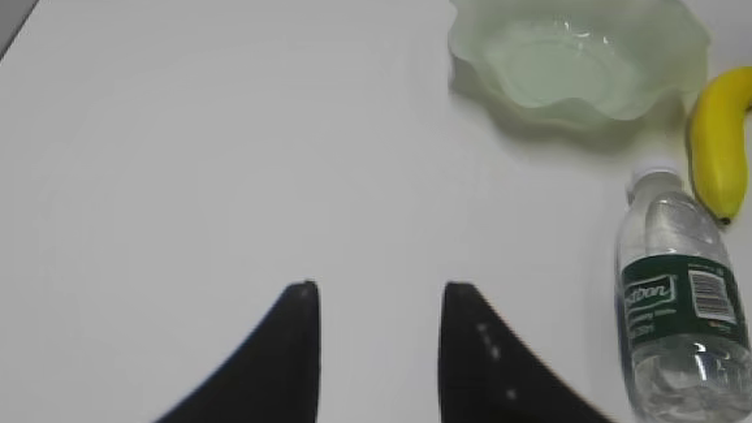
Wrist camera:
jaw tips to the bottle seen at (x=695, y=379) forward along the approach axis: 164 mm
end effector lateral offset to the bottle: right by 164 mm
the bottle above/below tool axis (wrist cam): down by 149 mm
